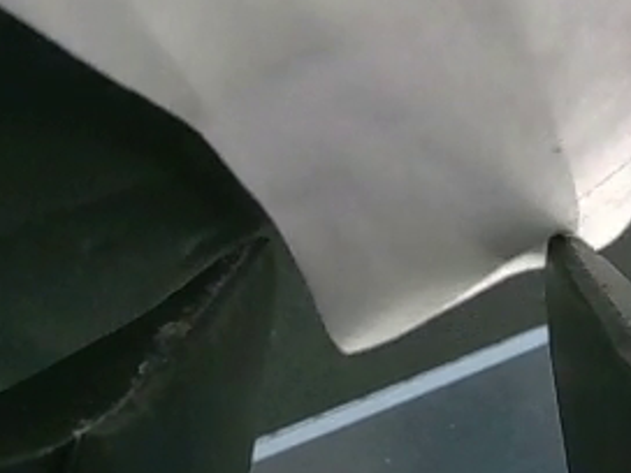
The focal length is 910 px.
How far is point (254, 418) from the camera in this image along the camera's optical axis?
0.135 metres

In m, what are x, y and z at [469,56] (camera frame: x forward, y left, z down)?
(0.138, -0.024, -0.028)

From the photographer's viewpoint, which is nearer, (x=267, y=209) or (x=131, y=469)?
(x=131, y=469)

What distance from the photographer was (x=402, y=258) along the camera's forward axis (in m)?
0.158

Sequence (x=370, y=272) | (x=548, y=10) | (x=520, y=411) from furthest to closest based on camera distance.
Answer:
1. (x=520, y=411)
2. (x=370, y=272)
3. (x=548, y=10)

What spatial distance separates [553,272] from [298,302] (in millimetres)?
56

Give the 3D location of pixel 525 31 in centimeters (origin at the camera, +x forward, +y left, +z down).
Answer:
(13.6, -3.3, -3.2)

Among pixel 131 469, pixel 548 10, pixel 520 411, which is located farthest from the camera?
pixel 520 411

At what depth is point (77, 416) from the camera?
0.081m

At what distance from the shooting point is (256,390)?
0.137 m

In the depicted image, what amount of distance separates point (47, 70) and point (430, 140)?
59 millimetres

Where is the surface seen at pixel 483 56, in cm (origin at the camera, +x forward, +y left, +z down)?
(13.9, -2.6, -2.8)

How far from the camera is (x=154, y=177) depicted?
15.2 cm

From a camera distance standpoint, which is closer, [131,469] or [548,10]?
[131,469]

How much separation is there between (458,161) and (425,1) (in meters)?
0.028

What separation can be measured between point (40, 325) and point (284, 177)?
56 mm

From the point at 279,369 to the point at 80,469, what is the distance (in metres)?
0.125

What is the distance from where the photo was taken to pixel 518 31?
13.6 cm

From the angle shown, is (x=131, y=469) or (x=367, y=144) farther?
(x=367, y=144)

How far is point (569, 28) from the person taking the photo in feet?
0.446

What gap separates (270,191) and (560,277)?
48 mm

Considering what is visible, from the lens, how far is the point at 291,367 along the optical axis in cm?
19.5

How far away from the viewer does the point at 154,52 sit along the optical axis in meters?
0.132
